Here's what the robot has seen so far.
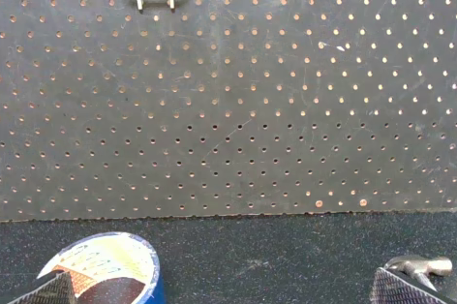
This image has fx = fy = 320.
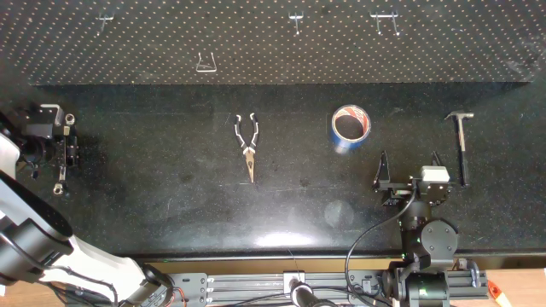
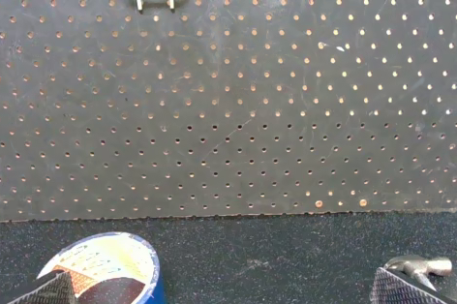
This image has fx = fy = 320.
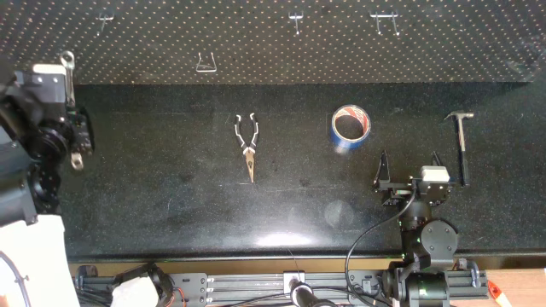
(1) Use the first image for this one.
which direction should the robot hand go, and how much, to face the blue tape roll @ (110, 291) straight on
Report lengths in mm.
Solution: 101mm to the left, 146mm down.
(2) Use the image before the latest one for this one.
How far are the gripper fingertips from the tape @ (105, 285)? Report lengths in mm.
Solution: About 223mm.
